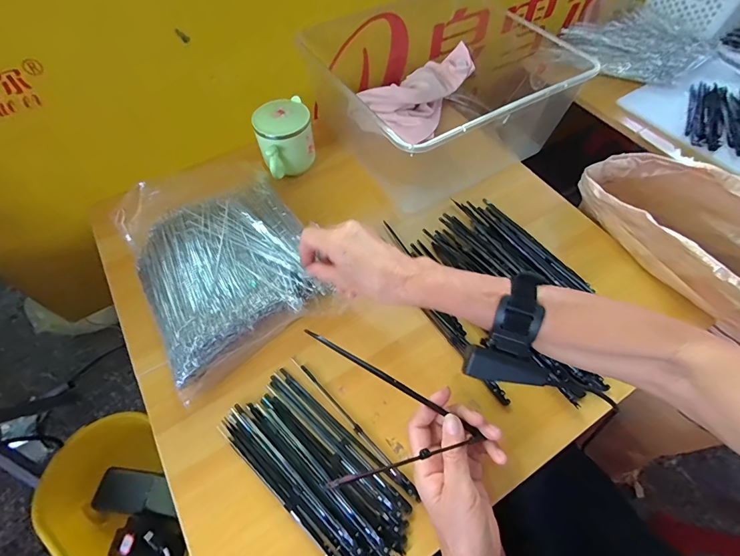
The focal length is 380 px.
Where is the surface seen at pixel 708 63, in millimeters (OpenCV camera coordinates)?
(667, -422, 741)

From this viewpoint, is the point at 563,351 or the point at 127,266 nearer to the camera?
the point at 563,351

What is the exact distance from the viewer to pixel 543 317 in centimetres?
30.9

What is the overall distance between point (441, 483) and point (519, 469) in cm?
10.1

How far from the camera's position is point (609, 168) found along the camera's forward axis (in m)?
0.54

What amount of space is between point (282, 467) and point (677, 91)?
0.95m

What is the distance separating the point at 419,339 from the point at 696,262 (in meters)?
0.31

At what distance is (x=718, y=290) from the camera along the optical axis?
0.40m

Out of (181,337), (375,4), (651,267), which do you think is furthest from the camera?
(375,4)

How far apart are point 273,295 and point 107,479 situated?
0.39 m

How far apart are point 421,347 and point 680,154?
62.1 centimetres

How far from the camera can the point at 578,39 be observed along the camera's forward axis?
2.548 ft

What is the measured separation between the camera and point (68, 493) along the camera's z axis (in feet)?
1.63

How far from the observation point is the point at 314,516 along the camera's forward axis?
13.30 inches

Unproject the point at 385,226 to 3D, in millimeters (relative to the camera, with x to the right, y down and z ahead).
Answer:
(21, -71, 517)

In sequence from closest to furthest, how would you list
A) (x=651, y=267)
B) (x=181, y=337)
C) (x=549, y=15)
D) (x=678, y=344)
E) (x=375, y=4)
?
1. (x=678, y=344)
2. (x=181, y=337)
3. (x=651, y=267)
4. (x=375, y=4)
5. (x=549, y=15)

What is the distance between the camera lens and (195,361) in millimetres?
381

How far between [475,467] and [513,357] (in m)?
0.11

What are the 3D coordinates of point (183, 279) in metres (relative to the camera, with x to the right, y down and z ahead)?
(-0.203, 0.002, 0.409)

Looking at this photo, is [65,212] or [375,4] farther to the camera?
[375,4]

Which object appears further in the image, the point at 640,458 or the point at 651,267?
the point at 640,458

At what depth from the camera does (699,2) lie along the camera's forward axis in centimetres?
78.4

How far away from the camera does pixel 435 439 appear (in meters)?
0.34
